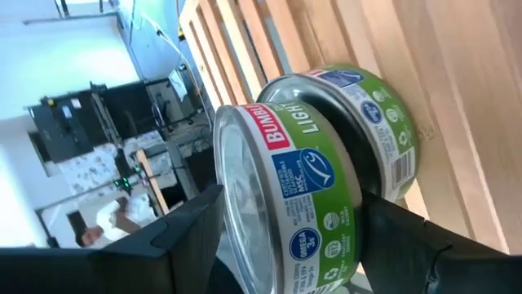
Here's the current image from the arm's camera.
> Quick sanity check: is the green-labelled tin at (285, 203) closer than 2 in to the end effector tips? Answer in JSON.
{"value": true}
